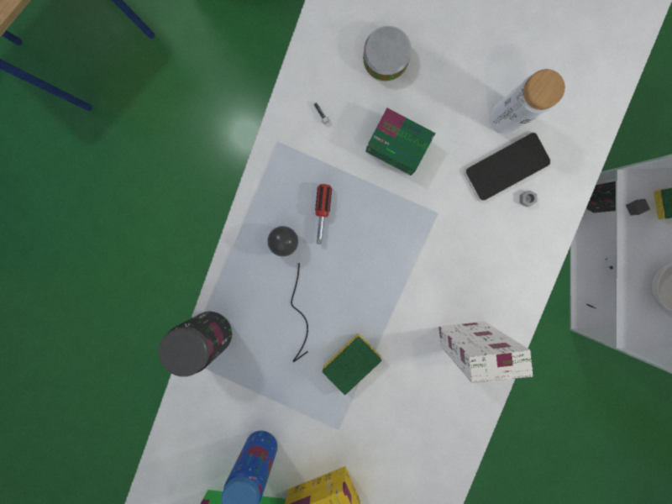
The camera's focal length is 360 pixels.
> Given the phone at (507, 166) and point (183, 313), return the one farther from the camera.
point (183, 313)
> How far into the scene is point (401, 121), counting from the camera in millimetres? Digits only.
636
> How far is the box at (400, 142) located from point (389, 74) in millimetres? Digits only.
126
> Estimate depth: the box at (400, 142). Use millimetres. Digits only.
638
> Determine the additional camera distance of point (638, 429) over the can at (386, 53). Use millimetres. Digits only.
795
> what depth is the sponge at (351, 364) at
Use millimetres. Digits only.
677
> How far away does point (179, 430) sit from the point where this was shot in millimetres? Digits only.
723
